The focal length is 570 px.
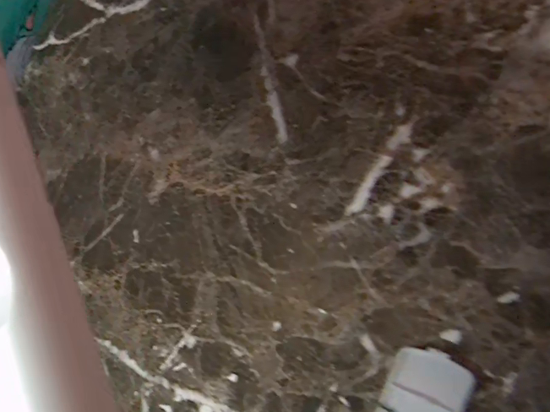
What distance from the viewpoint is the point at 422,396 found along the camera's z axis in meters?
0.209

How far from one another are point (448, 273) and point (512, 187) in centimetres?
3.2

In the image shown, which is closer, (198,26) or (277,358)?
(277,358)

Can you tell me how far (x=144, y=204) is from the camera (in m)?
0.344

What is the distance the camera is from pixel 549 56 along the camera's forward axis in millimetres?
230

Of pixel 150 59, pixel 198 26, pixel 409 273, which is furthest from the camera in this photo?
pixel 150 59

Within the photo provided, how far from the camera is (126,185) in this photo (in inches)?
14.31

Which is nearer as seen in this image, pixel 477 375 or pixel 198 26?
pixel 477 375

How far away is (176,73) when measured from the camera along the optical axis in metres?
0.365

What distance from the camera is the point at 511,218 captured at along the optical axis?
21.8 cm

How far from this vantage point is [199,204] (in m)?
0.314

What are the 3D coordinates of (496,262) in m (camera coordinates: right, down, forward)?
(0.068, 0.019, 0.215)

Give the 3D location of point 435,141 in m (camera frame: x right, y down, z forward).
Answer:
(0.055, -0.021, 0.244)

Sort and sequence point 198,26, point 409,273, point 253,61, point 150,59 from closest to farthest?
point 409,273
point 253,61
point 198,26
point 150,59

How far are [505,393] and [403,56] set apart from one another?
0.430ft

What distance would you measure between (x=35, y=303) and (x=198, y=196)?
0.735 ft

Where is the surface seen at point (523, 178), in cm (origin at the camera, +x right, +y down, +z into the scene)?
(7.6, -0.6, 22.0)

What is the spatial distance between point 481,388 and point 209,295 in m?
0.129

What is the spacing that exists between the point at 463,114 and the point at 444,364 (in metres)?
0.087

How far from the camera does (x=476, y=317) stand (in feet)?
0.695

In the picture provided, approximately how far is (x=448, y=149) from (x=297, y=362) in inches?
3.72

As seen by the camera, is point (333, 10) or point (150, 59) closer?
point (333, 10)

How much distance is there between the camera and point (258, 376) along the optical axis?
0.254 metres
